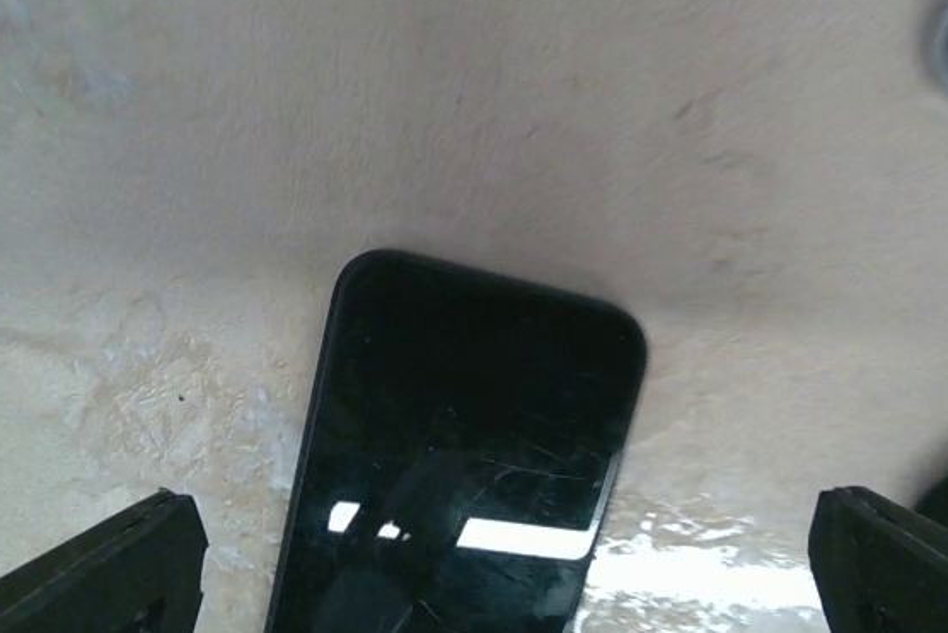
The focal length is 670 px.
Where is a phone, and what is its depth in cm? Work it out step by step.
Location: (478, 391)
Opposite edges: (299, 468), (596, 534)
Size in pixels = √((596 - 299)² + (534 - 468)²) = 304 px
True size ≈ 7.0 cm
Distance from the camera = focal length · true size / size in pixels = 670 · 7.0 / 304 = 15.4 cm
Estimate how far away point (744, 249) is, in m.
0.151
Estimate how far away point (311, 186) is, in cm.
15.3
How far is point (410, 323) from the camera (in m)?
0.147
